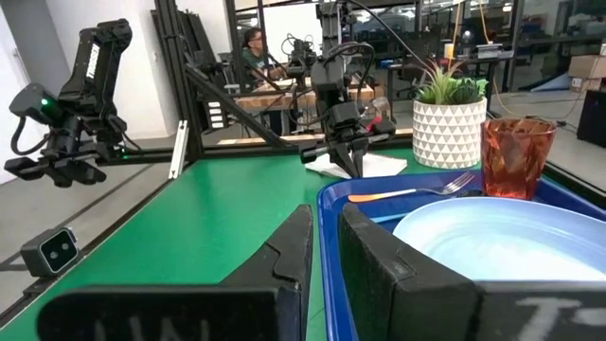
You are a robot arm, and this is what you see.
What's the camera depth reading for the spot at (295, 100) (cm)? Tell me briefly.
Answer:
The spot at (295, 100) sits 168.9cm from the camera.
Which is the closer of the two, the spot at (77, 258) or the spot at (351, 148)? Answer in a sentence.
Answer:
Looking at the spot at (77, 258) and the spot at (351, 148), the camera sits closer to the spot at (77, 258).
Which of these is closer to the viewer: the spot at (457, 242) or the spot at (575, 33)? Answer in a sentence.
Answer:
Out of the spot at (457, 242) and the spot at (575, 33), closest to the camera is the spot at (457, 242).
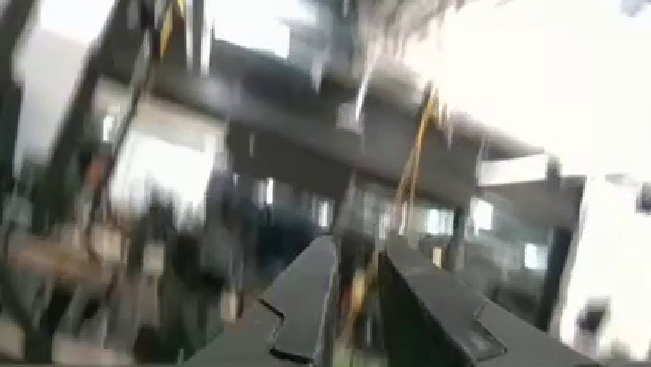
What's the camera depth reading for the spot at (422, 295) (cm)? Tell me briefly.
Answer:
The spot at (422, 295) sits 7.7cm from the camera.
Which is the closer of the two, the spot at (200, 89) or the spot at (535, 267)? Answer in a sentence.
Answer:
Looking at the spot at (200, 89) and the spot at (535, 267), the camera sits closer to the spot at (200, 89).
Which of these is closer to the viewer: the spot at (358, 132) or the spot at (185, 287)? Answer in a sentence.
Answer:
Out of the spot at (358, 132) and the spot at (185, 287), closest to the camera is the spot at (185, 287).
